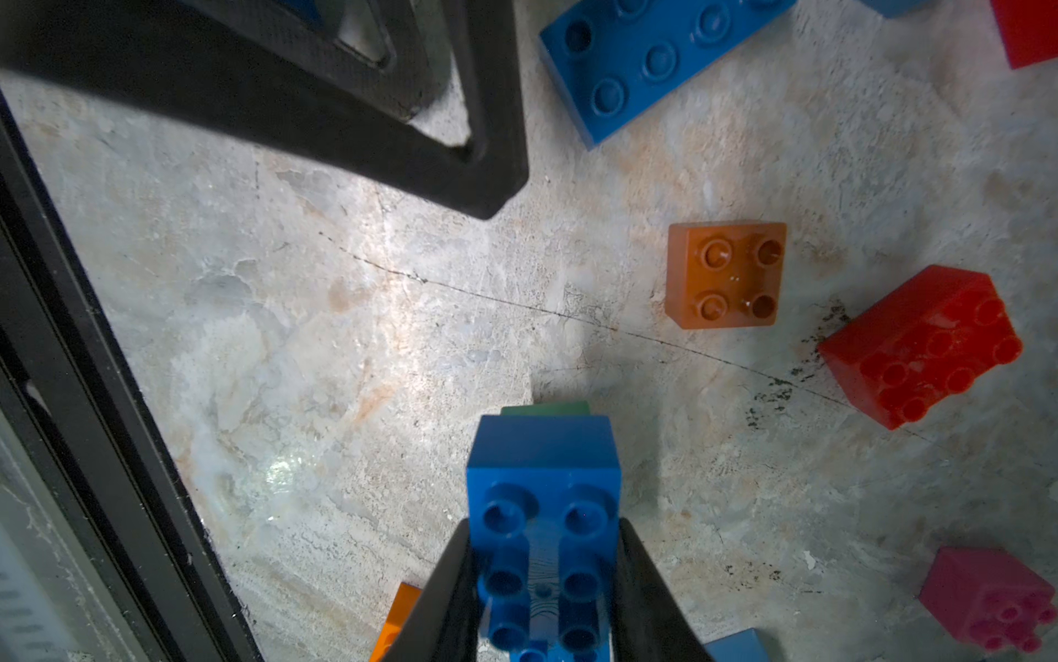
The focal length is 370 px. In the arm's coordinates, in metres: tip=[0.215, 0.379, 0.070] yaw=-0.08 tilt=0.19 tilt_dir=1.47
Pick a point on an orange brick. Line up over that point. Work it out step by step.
Orange brick: pixel (725, 260)
Going straight down, the gripper lands at: (537, 540)
Gap right in the image ≈ 0.057 m
Gap up in the image ≈ 0.062 m
Image right, in the arm's axes = (cos(yaw), sin(yaw)) = (cos(-0.08), sin(-0.08)) = (0.997, -0.080)
Image up, in the arm's axes = (-sin(yaw), cos(yaw)) = (0.080, 0.997)
Move = gap right * image right + gap up * image up = 0.057 * (0.997, -0.080) + 0.062 * (0.080, 0.997) = (0.062, 0.057) m
New position = tip + move = (0.215, 0.379) + (0.062, 0.057) = (0.277, 0.436) m
Distance to move = sqrt(0.062^2 + 0.057^2) = 0.084 m
Already lined up (within 0.02 m)? 0.084 >= 0.02, so no
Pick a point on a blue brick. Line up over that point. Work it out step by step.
Blue brick: pixel (622, 49)
Going straight down, the gripper lands at: (537, 540)
Gap right in the image ≈ 0.023 m
Gap up in the image ≈ 0.116 m
Image right, in the arm's axes = (cos(yaw), sin(yaw)) = (cos(-0.08), sin(-0.08)) = (0.997, -0.080)
Image up, in the arm's axes = (-sin(yaw), cos(yaw)) = (0.080, 0.997)
Move = gap right * image right + gap up * image up = 0.023 * (0.997, -0.080) + 0.116 * (0.080, 0.997) = (0.032, 0.114) m
New position = tip + move = (0.215, 0.379) + (0.032, 0.114) = (0.247, 0.493) m
Distance to move = sqrt(0.032^2 + 0.114^2) = 0.118 m
Already lined up (within 0.02 m)? 0.118 >= 0.02, so no
